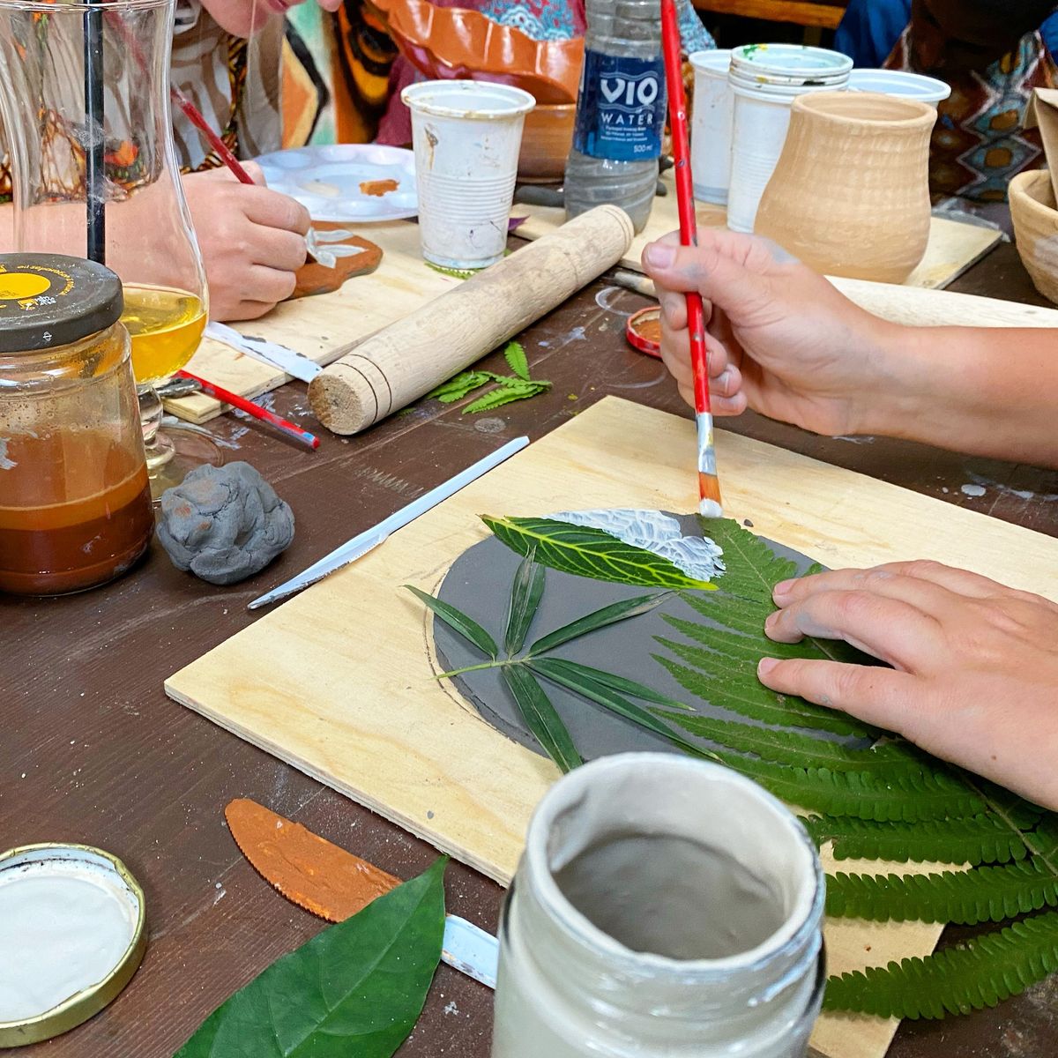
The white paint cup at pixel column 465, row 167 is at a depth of 97 centimetres.
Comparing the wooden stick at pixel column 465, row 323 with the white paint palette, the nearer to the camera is the wooden stick.
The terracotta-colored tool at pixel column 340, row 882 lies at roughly 63 centimetres from the camera.
